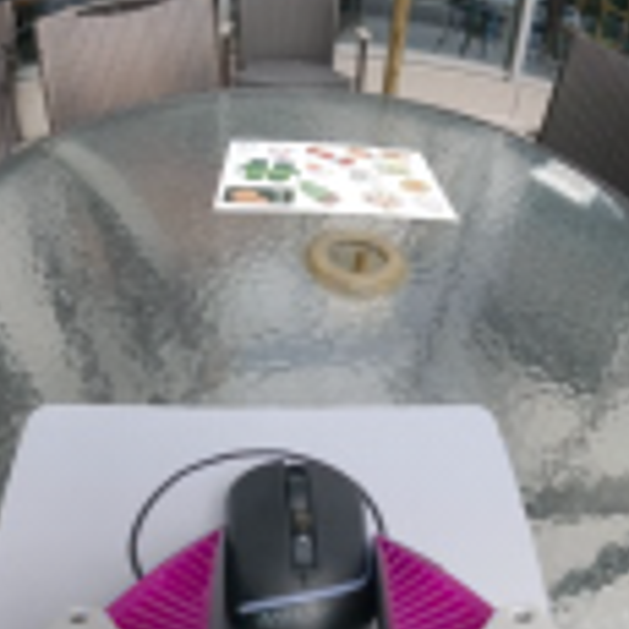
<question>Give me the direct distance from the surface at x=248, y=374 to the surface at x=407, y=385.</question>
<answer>About 9.2 cm.</answer>
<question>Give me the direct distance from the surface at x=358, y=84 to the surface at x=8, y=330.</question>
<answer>About 199.3 cm.</answer>
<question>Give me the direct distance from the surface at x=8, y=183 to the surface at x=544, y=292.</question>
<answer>About 54.4 cm.</answer>
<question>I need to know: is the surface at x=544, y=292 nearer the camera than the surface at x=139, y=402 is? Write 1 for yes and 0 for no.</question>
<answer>0</answer>
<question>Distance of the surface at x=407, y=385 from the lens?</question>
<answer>About 27.3 cm.</answer>
